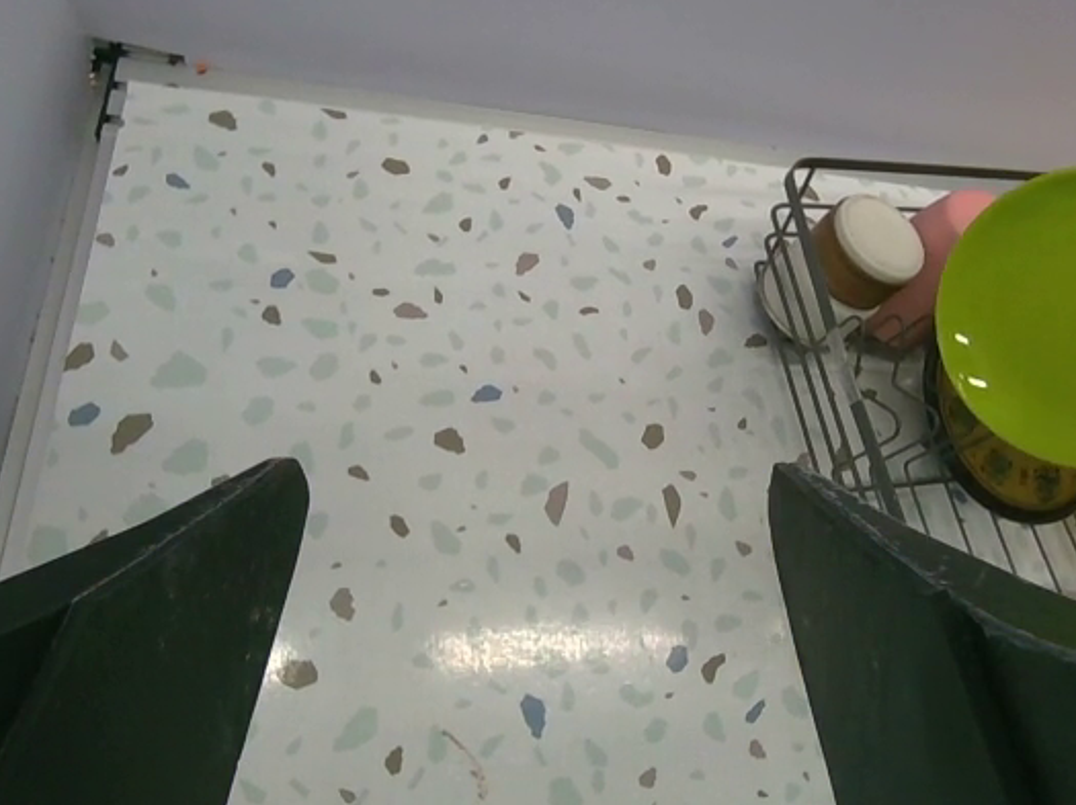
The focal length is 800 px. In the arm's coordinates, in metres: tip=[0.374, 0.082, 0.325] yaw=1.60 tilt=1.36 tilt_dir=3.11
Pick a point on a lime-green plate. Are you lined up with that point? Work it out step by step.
Lime-green plate: pixel (1072, 281)
Spot straight below the gripper: (402, 676)
Gap right in the picture ≈ 0.311 m
Gap up in the picture ≈ 0.176 m
Picture right, in the arm's axes = (cos(yaw), sin(yaw)) = (cos(1.60), sin(1.60)) = (-0.029, 1.000)
Picture up, in the arm's axes = (-sin(yaw), cos(yaw)) = (-1.000, -0.029)
Move = gap right × picture right + gap up × picture up = 0.311 × (-0.029, 1.000) + 0.176 × (-1.000, -0.029) = (-0.185, 0.306) m
Target = tip + move = (0.374, 0.082) + (-0.185, 0.306) = (0.189, 0.388) m
Length of the move = √((-0.185)² + 0.306²) = 0.358 m
Lined up (within 0.02 m)? 0.358 ≥ 0.02, so no
